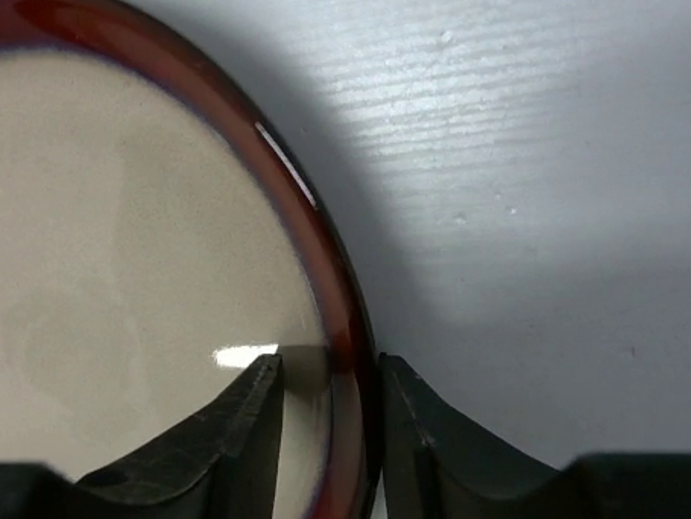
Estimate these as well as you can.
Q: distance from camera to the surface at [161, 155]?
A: 14.7 centimeters.
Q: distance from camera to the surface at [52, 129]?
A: 15.6 centimeters.
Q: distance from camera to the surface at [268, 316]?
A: 14.8 centimeters.
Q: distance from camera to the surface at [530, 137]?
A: 12.8 centimeters.
